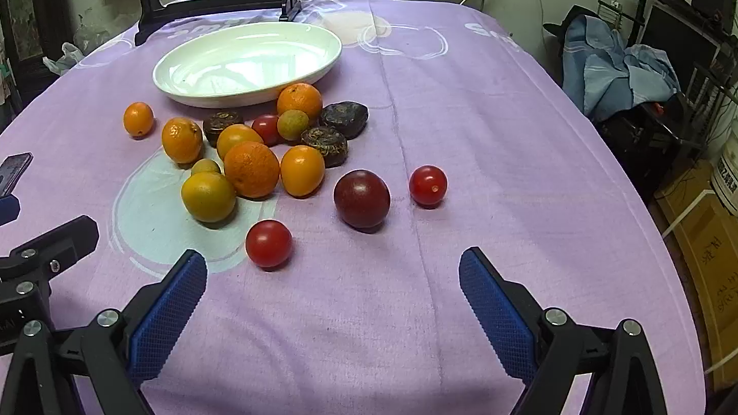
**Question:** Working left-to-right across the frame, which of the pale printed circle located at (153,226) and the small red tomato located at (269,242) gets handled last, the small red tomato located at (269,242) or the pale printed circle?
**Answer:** The small red tomato

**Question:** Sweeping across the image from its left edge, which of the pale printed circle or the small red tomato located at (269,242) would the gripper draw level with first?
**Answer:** The pale printed circle

